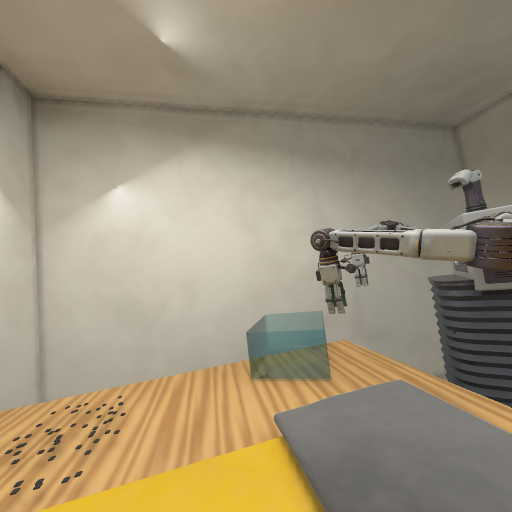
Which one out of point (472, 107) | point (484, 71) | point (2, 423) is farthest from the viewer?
point (472, 107)

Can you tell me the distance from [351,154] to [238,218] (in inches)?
50.93

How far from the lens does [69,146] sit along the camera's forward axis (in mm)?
1589

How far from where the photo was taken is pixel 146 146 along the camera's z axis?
171.4cm

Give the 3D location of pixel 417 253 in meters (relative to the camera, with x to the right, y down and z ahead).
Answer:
(0.402, -0.006, 0.561)

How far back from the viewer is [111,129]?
166.7 cm

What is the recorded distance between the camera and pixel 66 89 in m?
1.53

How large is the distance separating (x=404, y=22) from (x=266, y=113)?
102.7 centimetres

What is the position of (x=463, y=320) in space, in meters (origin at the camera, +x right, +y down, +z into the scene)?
(0.799, 0.248, 0.869)

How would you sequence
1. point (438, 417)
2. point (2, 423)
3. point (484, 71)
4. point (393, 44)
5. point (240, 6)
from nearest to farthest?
point (438, 417)
point (2, 423)
point (240, 6)
point (393, 44)
point (484, 71)

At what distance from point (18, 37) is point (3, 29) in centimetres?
5.3

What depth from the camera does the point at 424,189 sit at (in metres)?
2.33

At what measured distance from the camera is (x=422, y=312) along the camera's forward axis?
7.101 ft

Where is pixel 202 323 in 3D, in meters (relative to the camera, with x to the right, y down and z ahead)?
(-0.397, 0.501, 1.676)

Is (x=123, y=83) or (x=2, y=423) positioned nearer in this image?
(x=2, y=423)

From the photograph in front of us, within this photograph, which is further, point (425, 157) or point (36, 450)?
point (425, 157)

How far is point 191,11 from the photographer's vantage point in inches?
46.13

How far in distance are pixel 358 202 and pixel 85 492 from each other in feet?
7.66

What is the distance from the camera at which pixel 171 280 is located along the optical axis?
5.434ft

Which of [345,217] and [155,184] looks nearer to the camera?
[155,184]

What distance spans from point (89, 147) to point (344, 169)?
6.855ft

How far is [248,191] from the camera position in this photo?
187.2 cm

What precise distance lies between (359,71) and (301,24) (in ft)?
2.02
